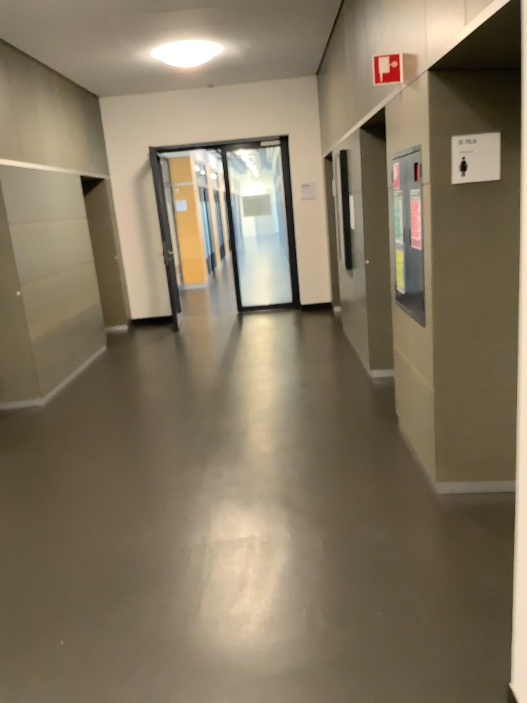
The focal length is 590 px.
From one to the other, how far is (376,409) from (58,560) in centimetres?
251

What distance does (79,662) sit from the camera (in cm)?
218

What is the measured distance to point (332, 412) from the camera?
14.6 ft

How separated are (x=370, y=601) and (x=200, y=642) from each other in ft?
2.23

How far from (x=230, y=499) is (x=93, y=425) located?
1761 mm

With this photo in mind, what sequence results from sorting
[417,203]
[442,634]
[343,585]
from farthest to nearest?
[417,203] → [343,585] → [442,634]

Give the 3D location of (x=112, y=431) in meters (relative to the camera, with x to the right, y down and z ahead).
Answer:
(-1.12, 0.65, 4.44)

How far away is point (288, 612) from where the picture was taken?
233 centimetres

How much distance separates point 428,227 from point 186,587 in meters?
1.97

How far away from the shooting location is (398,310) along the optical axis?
3658mm

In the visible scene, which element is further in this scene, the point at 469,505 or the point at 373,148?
the point at 373,148

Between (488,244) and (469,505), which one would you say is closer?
(488,244)

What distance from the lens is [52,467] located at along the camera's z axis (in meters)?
3.91

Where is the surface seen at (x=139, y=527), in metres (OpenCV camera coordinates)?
(-0.63, 0.95, 3.06)

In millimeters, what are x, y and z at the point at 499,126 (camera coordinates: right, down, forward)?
(1069, -979, 2670)

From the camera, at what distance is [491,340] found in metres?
2.91

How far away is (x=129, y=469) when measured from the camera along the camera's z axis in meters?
3.76

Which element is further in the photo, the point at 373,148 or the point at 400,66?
the point at 373,148

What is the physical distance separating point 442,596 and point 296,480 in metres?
1.21

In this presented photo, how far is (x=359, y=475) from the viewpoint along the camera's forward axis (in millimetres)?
3414

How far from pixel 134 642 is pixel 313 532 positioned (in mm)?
987

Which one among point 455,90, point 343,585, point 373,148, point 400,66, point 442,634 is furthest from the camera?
point 373,148

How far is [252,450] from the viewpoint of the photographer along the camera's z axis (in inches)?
153
